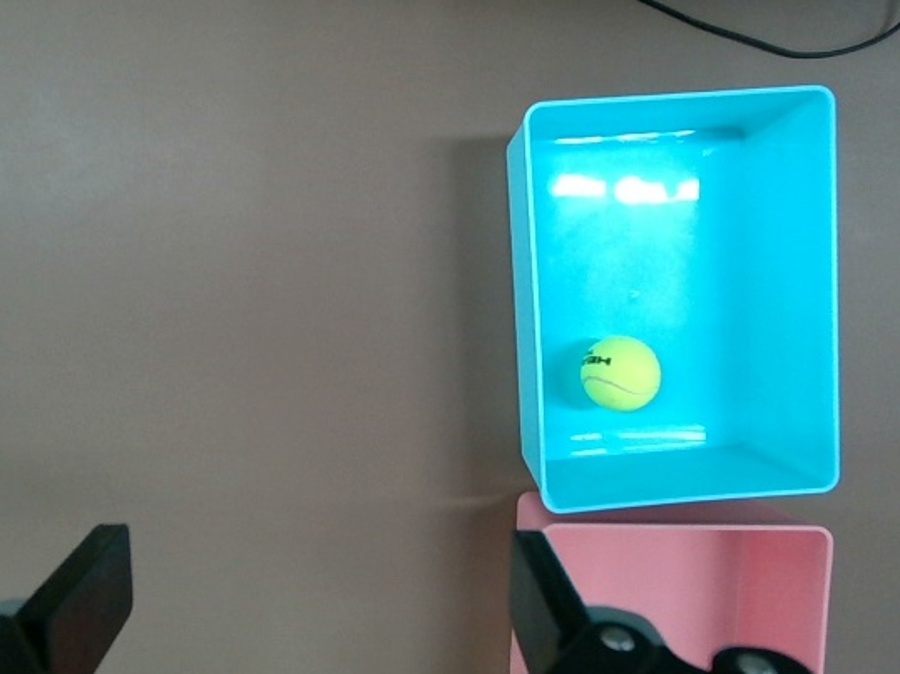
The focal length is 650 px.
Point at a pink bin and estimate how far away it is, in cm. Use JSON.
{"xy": [720, 572], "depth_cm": 60.7}
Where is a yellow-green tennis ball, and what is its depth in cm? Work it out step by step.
Pixel: (619, 368)
Opposite edges: (581, 373), (659, 373)
Size in the image = 659 − 581 = 78 px
Actual size ≈ 6.4 cm
Depth = focal length × actual size ÷ size in the image = 650 × 6.4 ÷ 78 = 53.3 cm
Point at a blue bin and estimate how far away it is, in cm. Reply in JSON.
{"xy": [675, 214], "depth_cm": 59.3}
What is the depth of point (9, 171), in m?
0.577
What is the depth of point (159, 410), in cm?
59.1
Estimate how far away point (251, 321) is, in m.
0.589
